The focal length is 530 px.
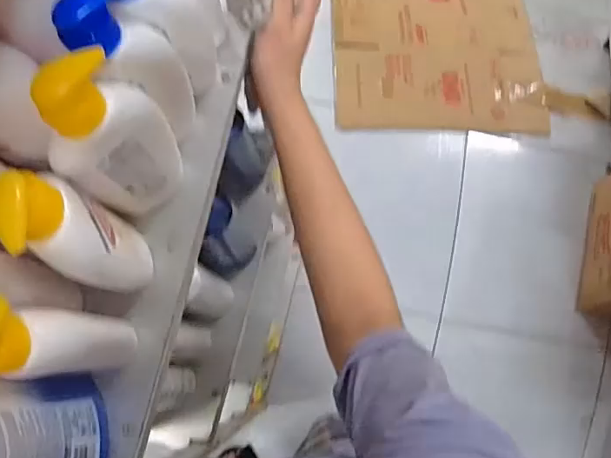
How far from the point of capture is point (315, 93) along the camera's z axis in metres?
1.403

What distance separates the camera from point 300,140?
414 mm

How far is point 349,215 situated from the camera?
40.4 cm

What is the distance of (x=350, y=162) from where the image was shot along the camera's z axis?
1366mm

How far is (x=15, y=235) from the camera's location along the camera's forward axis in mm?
207

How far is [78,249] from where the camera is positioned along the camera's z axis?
0.253 m

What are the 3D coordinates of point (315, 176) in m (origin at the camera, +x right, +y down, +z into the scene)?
(0.008, -0.040, 0.410)

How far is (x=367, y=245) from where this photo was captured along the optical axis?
1.303 ft

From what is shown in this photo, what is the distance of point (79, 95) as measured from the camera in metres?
0.236

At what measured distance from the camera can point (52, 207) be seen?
0.230 m

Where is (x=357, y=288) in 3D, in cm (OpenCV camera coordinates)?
(3.8, 4.3, 38.2)

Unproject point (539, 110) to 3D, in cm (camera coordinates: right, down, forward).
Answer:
(67.4, -31.3, 137.5)
